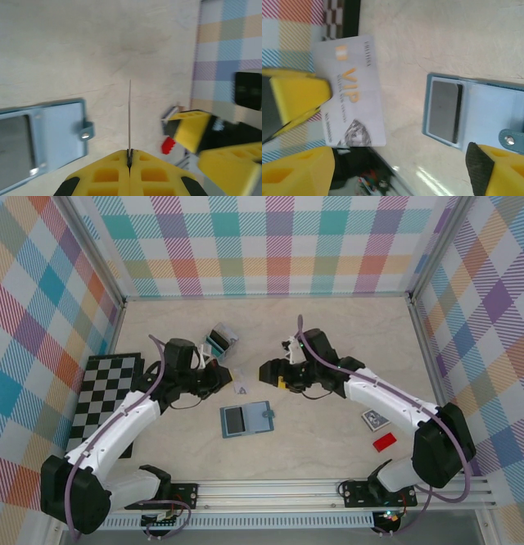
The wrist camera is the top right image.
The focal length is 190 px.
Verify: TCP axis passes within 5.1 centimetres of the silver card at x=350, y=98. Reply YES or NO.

YES.

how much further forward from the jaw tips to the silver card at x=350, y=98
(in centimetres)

About 5.8 centimetres, forward only.

